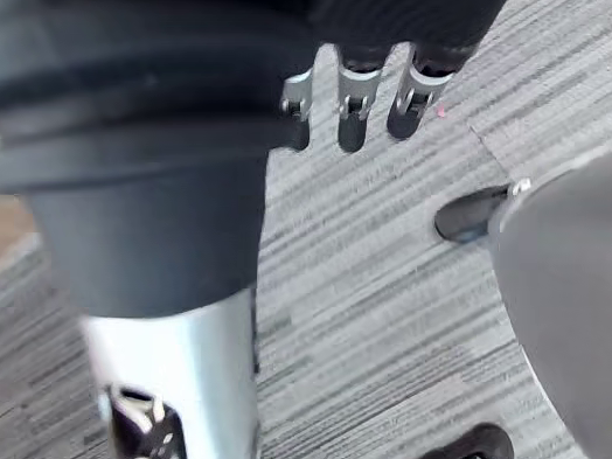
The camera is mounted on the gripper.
Estimate depth: the surface at (x=251, y=7). Use m. A rough figure will do.
Answer: 0.04 metres
camera to the surface at (x=50, y=334) longer than camera to the surface at (x=347, y=124)?
(A) No
(B) Yes
Answer: (B)
The surface at (x=9, y=297) is further than the surface at (x=352, y=157) by how much?
(A) 0.10 metres
(B) 0.05 metres
(C) 0.21 metres
(D) 0.03 metres
Answer: (A)
depth from camera for the surface at (x=387, y=208)
(A) 0.38 metres
(B) 0.58 metres
Answer: (B)
What's the distance to the surface at (x=579, y=35) from the camera position?
(A) 0.55 metres
(B) 1.15 metres
Answer: (A)
Distance, the surface at (x=352, y=157) to the surface at (x=347, y=124)?
(A) 1.58 metres
(B) 0.82 metres
(C) 0.42 metres
Answer: (C)
